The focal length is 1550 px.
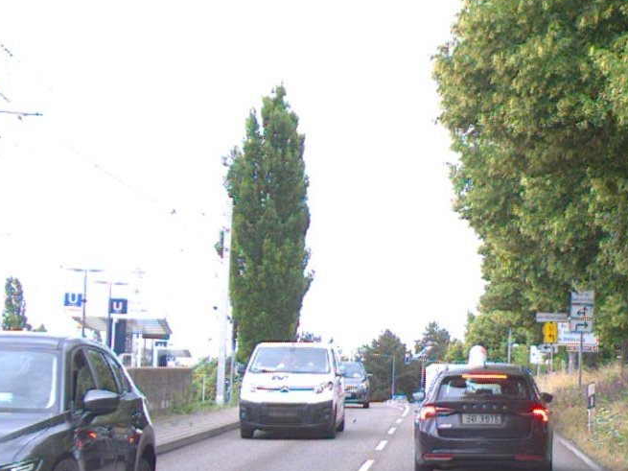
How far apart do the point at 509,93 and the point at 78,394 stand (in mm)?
8090

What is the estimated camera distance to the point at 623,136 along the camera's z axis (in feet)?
59.2

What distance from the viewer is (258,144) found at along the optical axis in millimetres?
64336

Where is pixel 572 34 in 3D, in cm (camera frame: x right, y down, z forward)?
(304, -226, 1821)

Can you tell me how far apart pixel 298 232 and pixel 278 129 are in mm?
4080

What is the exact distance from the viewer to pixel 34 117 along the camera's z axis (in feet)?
95.8

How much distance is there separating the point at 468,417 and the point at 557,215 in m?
15.2

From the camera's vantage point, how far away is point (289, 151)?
6445 centimetres

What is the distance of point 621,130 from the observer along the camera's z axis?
59.0 ft

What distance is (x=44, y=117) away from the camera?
2924 centimetres

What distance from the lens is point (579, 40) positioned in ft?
60.3

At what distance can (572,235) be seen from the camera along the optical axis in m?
31.6

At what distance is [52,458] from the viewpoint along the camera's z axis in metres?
10.1

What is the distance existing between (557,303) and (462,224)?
13294 mm

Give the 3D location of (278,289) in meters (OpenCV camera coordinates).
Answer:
(-1.41, 2.06, 63.06)

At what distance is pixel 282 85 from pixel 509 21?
156 feet

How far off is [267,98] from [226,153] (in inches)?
118

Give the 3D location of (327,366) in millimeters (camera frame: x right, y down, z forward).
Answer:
(286, 2645, 32988)
